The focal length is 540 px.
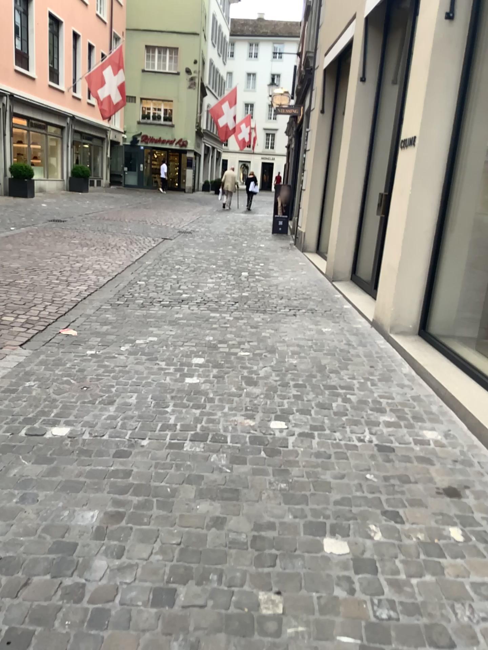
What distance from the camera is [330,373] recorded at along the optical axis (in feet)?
12.6

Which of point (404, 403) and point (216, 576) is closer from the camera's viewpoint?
point (216, 576)

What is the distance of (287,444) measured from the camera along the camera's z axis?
2.81 m

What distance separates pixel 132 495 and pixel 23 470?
556 mm

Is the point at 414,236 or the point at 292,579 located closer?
the point at 292,579

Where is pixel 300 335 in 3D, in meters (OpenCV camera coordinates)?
(0.49, 0.15, 4.60)

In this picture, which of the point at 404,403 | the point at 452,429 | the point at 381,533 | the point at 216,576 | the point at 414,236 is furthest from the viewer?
the point at 414,236

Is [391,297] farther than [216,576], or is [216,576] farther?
[391,297]

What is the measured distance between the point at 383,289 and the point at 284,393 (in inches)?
72.9

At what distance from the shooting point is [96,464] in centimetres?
253

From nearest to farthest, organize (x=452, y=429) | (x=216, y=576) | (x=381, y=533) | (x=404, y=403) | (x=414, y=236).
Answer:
(x=216, y=576) < (x=381, y=533) < (x=452, y=429) < (x=404, y=403) < (x=414, y=236)

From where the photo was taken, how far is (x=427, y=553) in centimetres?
205

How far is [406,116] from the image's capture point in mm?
4465

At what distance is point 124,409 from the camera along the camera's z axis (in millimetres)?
3125

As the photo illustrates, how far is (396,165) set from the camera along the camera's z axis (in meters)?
4.67

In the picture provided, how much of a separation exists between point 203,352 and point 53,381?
43.9 inches

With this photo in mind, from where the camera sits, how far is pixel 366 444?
287 cm

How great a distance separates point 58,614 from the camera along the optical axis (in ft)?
5.43

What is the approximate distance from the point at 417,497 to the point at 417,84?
11.0ft

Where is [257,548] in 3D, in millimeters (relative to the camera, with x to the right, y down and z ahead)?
(51, 864, 2010)

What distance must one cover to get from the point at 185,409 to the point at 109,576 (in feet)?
4.51

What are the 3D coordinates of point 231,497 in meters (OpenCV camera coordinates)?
(-0.05, 0.78, 2.32)

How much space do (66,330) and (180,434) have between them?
197 centimetres
